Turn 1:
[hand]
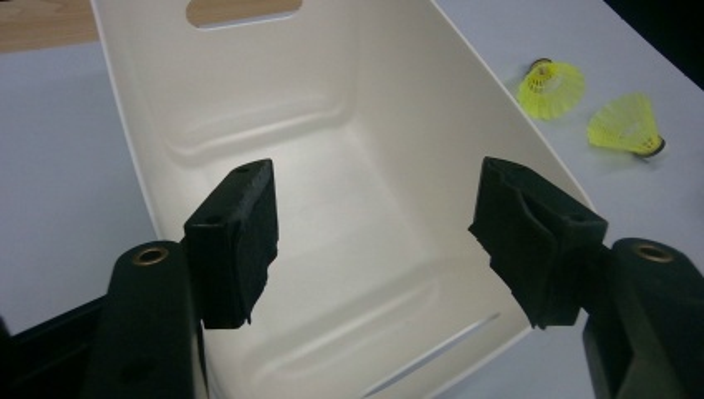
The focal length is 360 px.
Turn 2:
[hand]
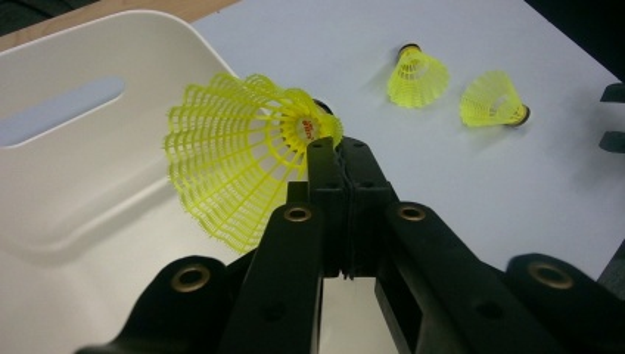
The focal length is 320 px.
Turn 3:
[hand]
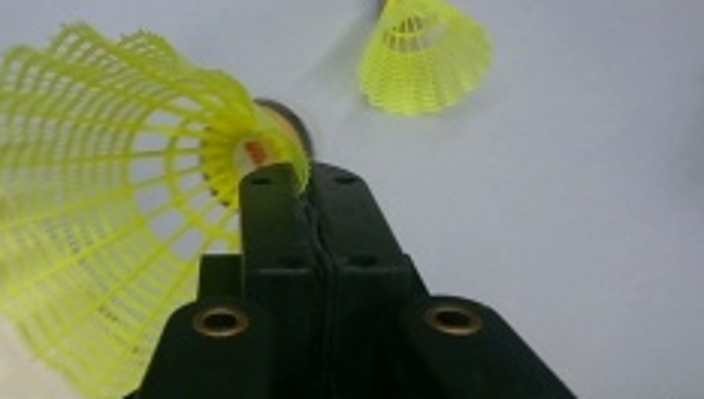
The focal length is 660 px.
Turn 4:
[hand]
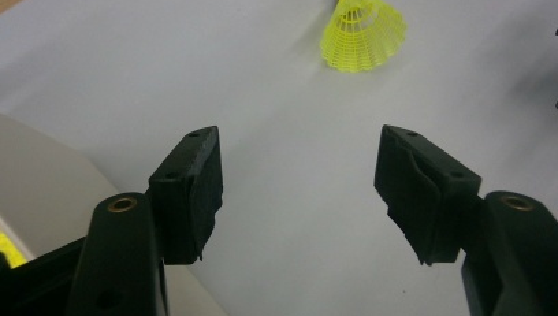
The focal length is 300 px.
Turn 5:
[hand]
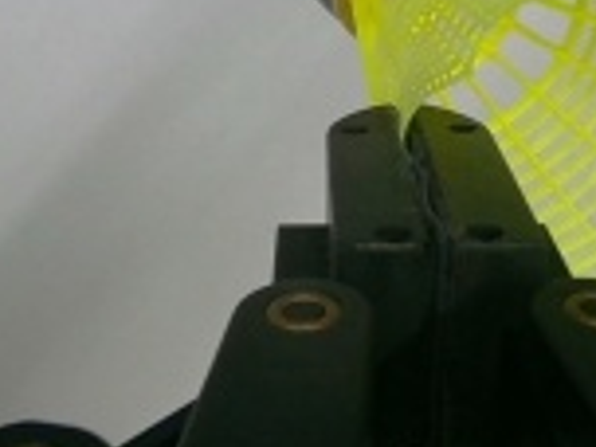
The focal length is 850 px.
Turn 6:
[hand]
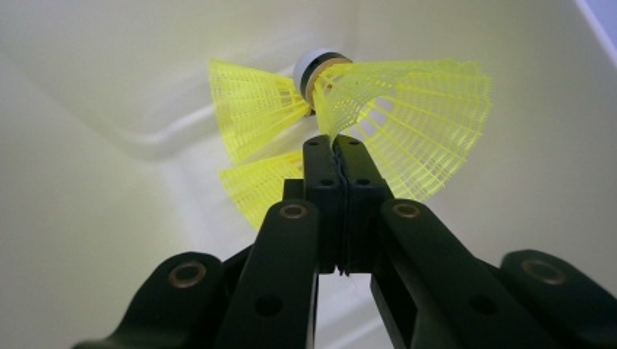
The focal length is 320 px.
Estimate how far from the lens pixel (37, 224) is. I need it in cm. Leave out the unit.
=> 21.8
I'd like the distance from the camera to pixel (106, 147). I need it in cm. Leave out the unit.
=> 21.9
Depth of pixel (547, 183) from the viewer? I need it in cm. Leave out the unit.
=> 23.3
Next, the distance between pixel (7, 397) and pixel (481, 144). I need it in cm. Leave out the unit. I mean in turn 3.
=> 27.0
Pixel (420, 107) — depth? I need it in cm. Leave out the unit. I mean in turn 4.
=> 26.2
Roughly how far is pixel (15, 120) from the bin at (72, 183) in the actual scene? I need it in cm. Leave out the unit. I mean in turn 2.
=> 10.9
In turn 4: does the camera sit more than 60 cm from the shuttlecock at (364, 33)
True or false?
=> False.
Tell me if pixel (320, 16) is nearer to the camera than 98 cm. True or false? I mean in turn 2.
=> True.
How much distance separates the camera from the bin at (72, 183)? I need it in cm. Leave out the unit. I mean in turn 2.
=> 25.7
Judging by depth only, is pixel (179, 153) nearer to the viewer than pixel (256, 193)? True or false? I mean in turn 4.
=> True.
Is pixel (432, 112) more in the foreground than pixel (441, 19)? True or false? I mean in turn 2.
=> True.
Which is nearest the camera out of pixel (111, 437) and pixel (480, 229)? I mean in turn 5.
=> pixel (480, 229)
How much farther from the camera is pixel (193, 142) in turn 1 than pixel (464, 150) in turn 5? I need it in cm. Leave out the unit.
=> 19.3
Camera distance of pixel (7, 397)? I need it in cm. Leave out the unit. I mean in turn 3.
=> 25.6
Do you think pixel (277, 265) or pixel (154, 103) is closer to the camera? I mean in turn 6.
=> pixel (277, 265)
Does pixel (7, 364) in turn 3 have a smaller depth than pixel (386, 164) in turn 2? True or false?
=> True.
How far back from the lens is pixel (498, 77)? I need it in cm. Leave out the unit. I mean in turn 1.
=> 43.3
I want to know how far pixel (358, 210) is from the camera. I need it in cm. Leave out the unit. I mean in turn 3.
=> 10.7
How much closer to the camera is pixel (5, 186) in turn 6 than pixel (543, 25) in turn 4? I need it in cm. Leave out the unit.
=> 7.7
